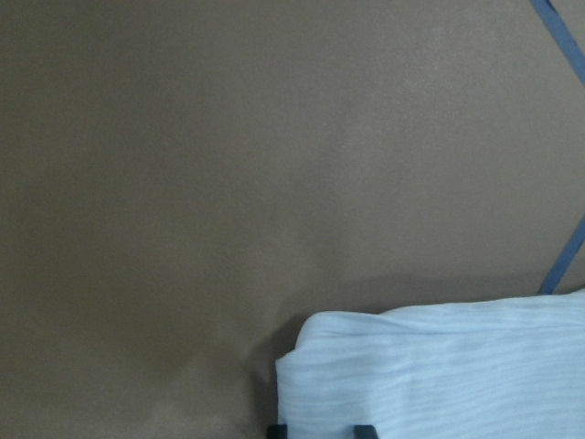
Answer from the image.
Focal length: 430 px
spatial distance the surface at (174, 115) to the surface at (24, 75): 4.2 centimetres.
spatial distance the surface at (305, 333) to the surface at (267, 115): 8.0 centimetres.
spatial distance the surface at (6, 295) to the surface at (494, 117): 19.6 centimetres.
